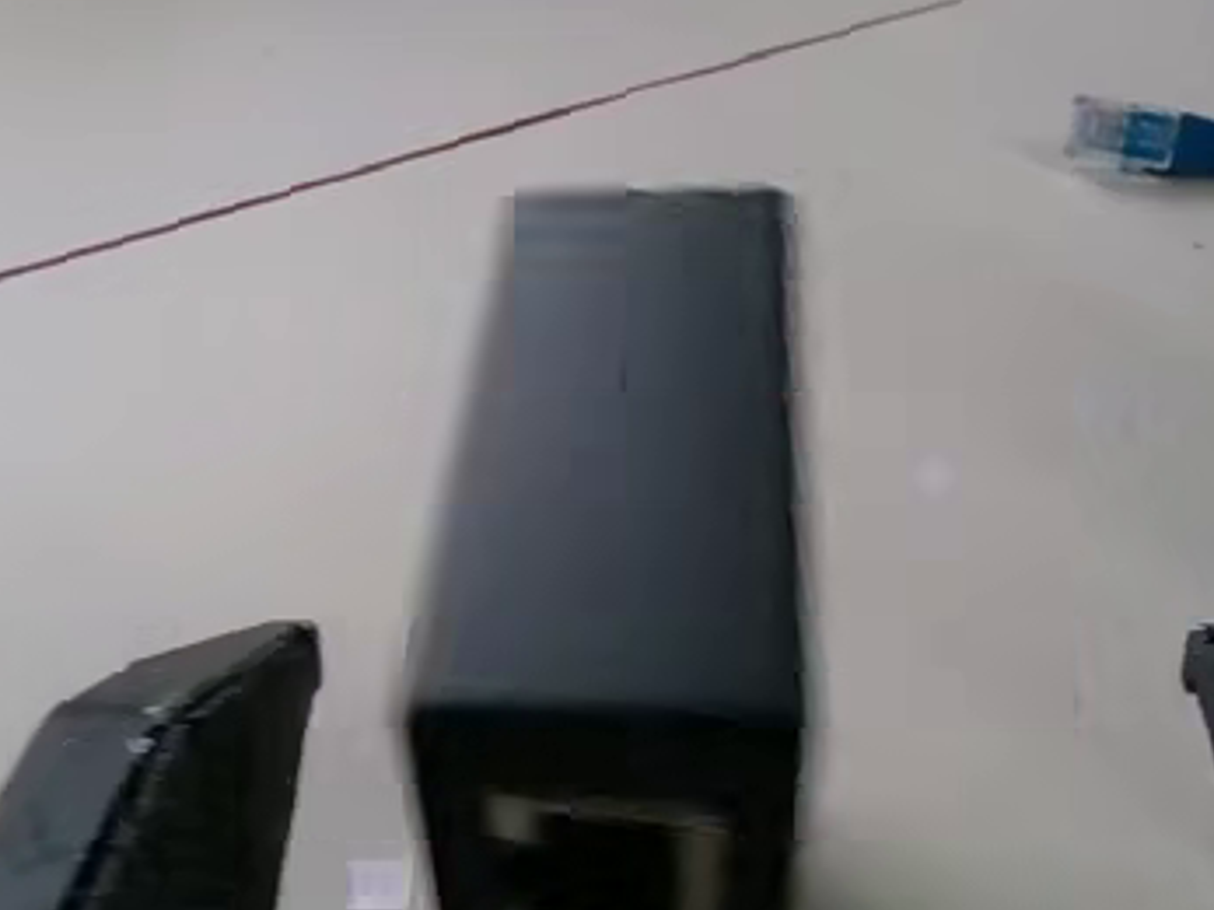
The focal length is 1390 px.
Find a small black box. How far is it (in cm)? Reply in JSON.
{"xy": [620, 495], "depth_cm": 8.5}
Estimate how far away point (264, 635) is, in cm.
10.2
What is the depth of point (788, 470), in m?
0.088
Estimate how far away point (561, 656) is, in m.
0.074
